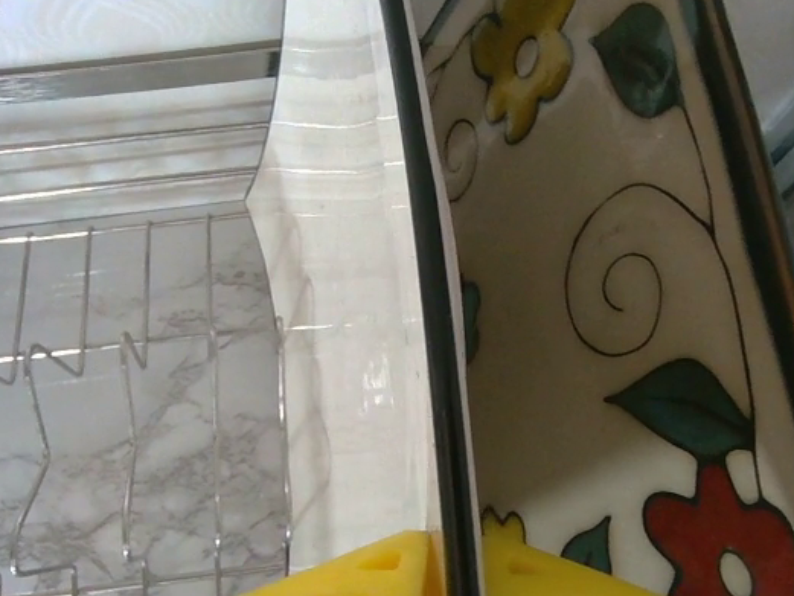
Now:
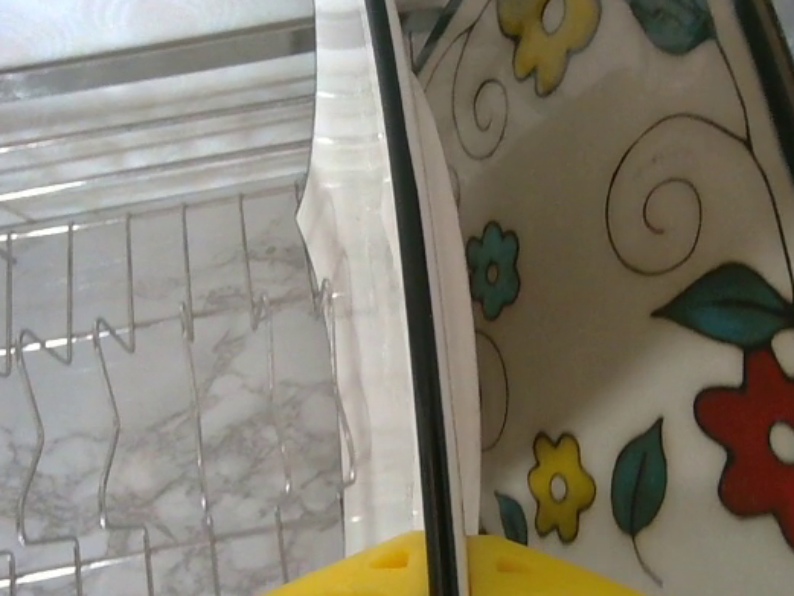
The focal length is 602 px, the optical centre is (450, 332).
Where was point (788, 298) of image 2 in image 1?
[746, 412]
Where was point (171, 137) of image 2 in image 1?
[137, 154]
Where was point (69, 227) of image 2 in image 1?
[27, 238]
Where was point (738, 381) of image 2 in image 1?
[690, 493]
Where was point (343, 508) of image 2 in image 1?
[289, 554]
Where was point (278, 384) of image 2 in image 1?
[234, 417]
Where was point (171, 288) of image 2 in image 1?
[132, 308]
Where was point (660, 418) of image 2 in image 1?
[608, 516]
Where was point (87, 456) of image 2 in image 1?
[26, 480]
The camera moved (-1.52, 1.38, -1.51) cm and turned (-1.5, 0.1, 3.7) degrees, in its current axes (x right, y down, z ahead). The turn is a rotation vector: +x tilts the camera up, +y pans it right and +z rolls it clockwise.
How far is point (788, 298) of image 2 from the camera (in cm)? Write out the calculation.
In image 1: (746, 412)
Lens distortion: small
Corrected for the turn = (746, 412) rotated by (1.5, -0.1, -3.7) degrees = (748, 377)
Shift in y = 377 - 298 = 79 px
Pixels from centre = 377 - 332 = 45 px
Depth = (focal length · move down - pixels from centre · move ahead) / shift = (602 · 1.38 - 45 · (-1.51)) / 79 = (830.76 - (-67.95)) / 79 = 898.71 / 79 = 11.4 cm
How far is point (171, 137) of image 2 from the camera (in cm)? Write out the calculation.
In image 1: (137, 154)
Lens distortion: small
Corrected for the turn = (137, 154) rotated by (1.5, -0.1, -3.7) degrees = (122, 157)
Shift in x = 122 - 171 = -49 px
Pixels from centre = 122 - 450 = -328 px
Depth = (focal length · move right - pixels from centre · move ahead) / shift = (602 · (-1.52) - (-328) · (-1.51)) / (-49) = (-915.04 - 495.28) / (-49) = -1410.32 / (-49) = 28.8 cm
